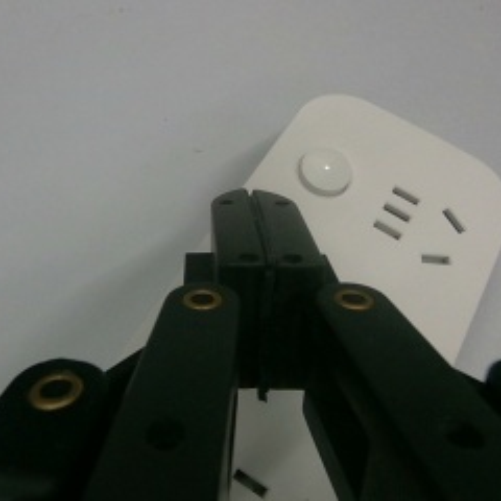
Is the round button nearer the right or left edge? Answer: Right.
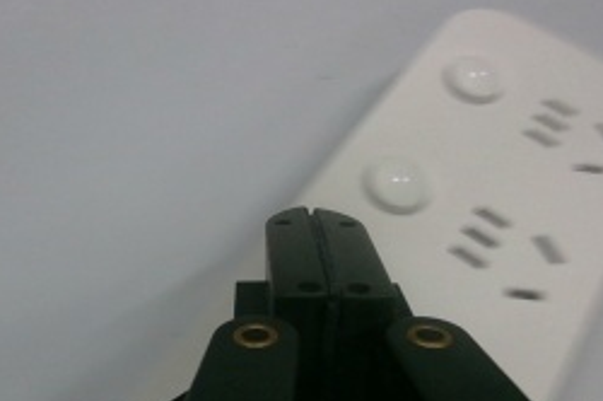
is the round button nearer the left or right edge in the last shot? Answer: Right.
